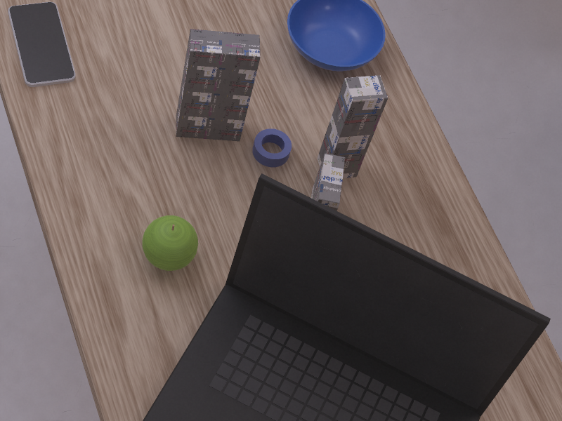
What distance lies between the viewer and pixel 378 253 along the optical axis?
133.6 centimetres

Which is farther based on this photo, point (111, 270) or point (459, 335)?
point (111, 270)

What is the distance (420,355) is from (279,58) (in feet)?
1.729

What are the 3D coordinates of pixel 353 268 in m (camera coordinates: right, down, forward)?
(0.084, 0.067, 1.373)

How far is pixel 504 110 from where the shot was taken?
2765mm

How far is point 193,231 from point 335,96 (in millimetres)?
351

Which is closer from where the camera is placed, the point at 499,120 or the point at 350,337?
the point at 350,337

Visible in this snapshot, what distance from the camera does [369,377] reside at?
4.809ft

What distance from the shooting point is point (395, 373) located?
1.476m

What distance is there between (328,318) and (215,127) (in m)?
0.324

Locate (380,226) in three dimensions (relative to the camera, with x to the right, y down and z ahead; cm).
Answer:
(13.4, 2.1, 160.7)

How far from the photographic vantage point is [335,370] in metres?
1.463

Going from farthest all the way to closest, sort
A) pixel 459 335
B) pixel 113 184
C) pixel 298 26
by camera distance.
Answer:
pixel 298 26 > pixel 113 184 > pixel 459 335

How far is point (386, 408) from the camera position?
144.7 cm

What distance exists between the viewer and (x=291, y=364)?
145.8cm

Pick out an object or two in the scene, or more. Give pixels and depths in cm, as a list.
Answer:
- phone (41, 44): 166.3 cm

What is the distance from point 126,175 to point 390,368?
431mm

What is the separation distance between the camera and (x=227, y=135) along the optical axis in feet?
5.345
